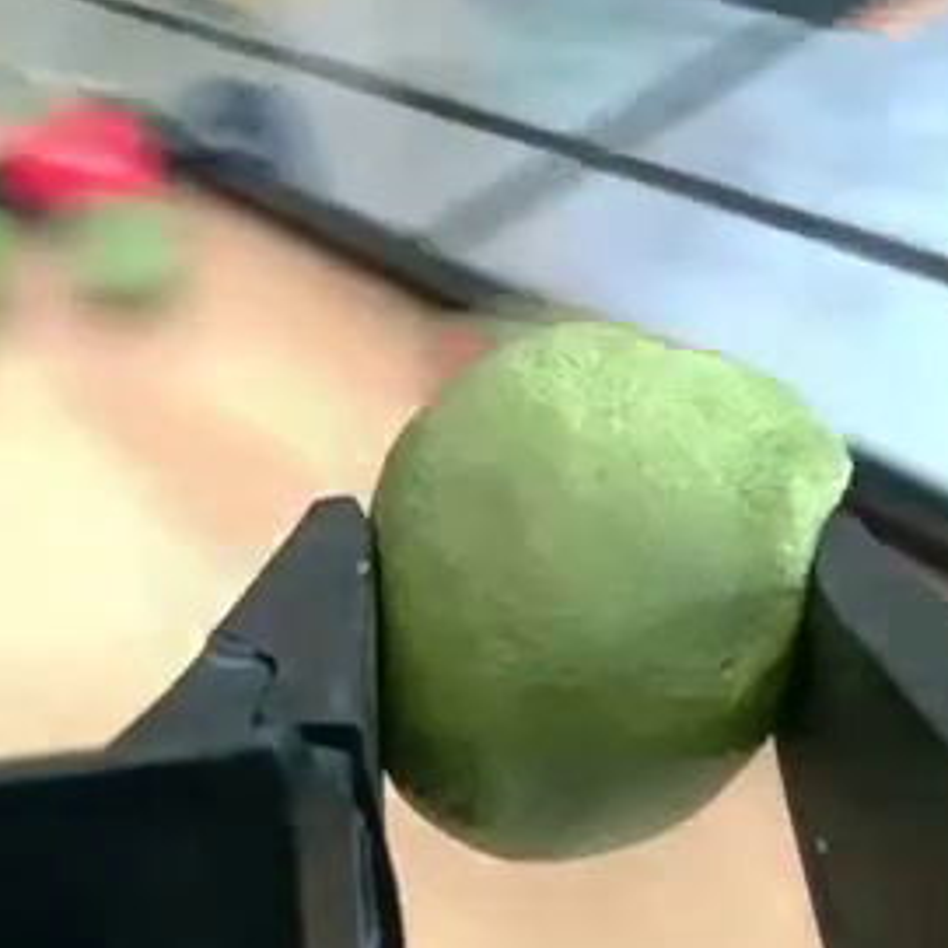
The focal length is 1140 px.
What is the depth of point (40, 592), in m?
0.414
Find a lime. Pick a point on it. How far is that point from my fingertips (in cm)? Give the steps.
Where the fingertips would meet: pixel (603, 585), depth ≈ 10.9 cm
Lime: pixel (599, 585), depth ≈ 9.1 cm
Forward = object depth - fingertip depth = 9.1 - 10.9 = -1.8 cm
Right of the fingertips ≈ -0.2 cm
Down from the fingertips ≈ -0.3 cm
Straight-line distance = √(forward² + right² + down²) = √((-1.8)² + (-0.2)² + (-0.3)²) = 1.8 cm
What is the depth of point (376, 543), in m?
0.101
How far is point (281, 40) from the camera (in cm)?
331.9
